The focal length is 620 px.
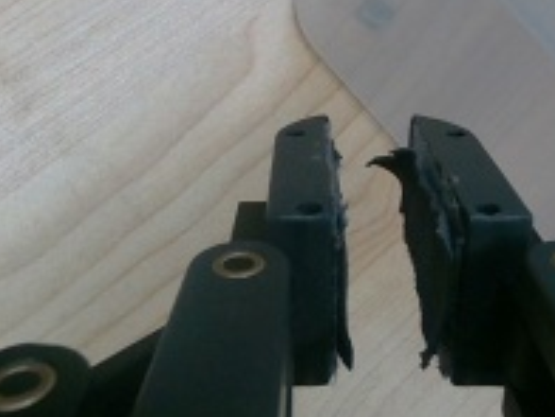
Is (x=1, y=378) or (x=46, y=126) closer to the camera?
(x=1, y=378)

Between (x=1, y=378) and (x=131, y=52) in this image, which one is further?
(x=131, y=52)

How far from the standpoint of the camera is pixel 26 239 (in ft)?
0.589

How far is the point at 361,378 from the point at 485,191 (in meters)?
0.111

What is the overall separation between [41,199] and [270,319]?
0.436ft

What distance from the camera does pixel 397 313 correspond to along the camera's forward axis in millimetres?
187

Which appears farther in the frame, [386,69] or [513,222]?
[386,69]

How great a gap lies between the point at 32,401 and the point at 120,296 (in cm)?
12.1

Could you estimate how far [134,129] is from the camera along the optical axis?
0.619 ft

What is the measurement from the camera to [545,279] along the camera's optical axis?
7.1cm

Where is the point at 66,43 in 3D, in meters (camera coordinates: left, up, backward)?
(0.064, 0.050, -0.191)

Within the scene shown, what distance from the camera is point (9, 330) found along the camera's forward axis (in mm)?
175

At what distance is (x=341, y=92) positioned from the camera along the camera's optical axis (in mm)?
199

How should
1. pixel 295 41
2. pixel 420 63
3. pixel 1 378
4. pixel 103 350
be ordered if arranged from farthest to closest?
pixel 295 41
pixel 103 350
pixel 420 63
pixel 1 378

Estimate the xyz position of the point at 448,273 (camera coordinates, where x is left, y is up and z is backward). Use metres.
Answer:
(-0.024, -0.009, -0.084)

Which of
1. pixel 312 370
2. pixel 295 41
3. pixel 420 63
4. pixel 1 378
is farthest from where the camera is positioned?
pixel 295 41

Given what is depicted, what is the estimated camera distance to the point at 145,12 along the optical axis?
0.196 meters

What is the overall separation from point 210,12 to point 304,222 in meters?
0.134

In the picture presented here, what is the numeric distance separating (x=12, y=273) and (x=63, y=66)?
0.206 feet

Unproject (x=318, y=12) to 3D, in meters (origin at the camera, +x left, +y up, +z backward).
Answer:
(-0.013, 0.059, -0.182)

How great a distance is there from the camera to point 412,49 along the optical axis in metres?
0.153

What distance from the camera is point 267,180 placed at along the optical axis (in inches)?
7.50

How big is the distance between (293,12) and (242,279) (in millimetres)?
146
